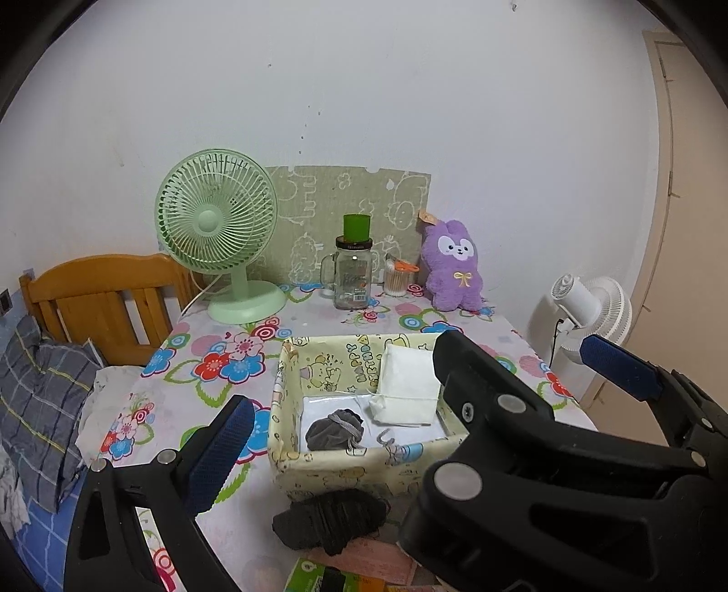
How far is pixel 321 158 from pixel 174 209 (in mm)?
335

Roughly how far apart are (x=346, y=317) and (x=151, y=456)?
419 mm

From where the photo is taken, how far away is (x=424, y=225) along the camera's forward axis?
644 millimetres

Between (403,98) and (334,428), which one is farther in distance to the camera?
(403,98)

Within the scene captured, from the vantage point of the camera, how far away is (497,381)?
0.070m

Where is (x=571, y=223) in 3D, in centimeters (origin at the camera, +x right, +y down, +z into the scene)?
(65.8, -30.5, 68.5)

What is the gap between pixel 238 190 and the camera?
355mm

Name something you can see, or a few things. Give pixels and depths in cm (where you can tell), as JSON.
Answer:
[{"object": "purple plush rabbit", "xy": [455, 264], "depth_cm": 57.7}, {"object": "wooden headboard", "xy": [100, 301]}, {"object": "yellow fabric basket", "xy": [318, 465], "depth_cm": 17.6}, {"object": "rolled dark grey sock", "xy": [334, 431], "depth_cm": 26.6}, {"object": "green desk fan", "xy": [218, 237], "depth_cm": 37.8}, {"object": "swab cup", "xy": [396, 283], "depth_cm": 62.6}]

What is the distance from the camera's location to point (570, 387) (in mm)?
1102

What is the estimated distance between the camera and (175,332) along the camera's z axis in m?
0.455

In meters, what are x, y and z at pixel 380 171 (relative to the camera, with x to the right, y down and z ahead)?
(0.030, -0.330, 0.572)

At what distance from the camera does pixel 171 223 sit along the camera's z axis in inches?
14.04

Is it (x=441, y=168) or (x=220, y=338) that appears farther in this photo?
(x=441, y=168)

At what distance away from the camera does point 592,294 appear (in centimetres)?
62.5

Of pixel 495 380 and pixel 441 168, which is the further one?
pixel 441 168

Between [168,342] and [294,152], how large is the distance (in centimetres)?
46.9

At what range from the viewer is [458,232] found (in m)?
0.615

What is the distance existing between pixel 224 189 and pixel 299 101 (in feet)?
1.006
